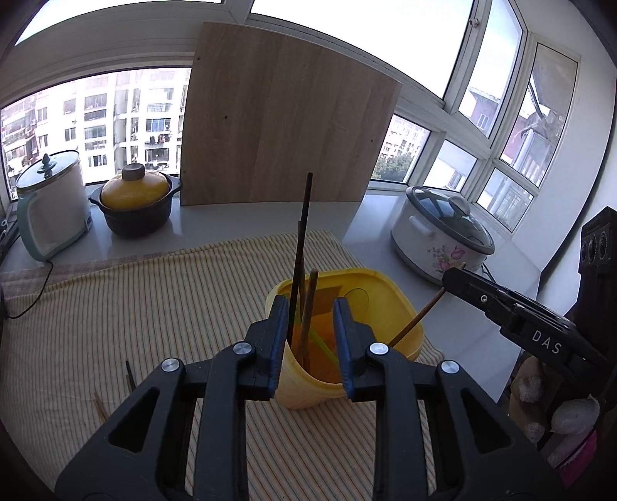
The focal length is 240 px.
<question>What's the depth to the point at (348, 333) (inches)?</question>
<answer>3.5 in.</answer>
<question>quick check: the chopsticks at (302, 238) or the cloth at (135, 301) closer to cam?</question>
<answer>The chopsticks.</answer>
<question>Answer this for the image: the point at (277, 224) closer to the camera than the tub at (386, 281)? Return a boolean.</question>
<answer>False</answer>
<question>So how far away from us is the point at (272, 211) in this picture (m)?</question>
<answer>0.571 m.</answer>
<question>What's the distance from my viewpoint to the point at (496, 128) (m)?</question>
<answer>1.043 m.</answer>
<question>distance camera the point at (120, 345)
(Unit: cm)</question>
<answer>21.5 cm.</answer>
